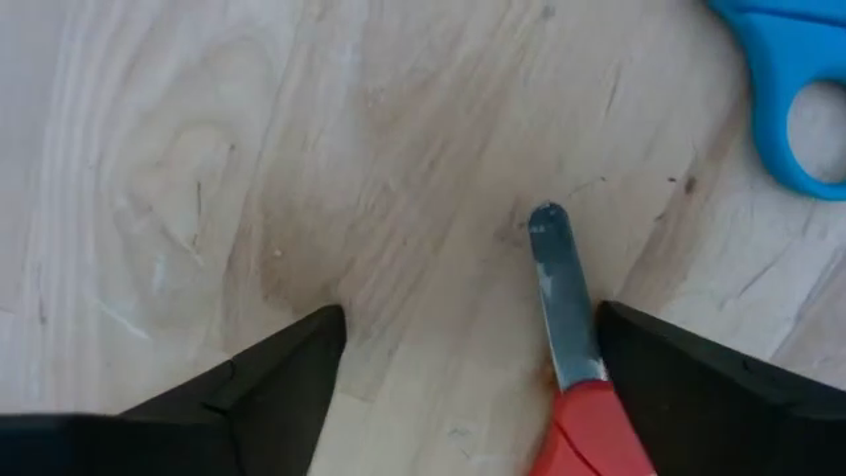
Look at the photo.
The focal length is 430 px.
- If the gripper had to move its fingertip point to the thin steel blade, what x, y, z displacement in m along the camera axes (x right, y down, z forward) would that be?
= (0.020, -0.007, -0.015)
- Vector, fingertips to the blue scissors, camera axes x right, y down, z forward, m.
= (0.058, -0.059, -0.030)
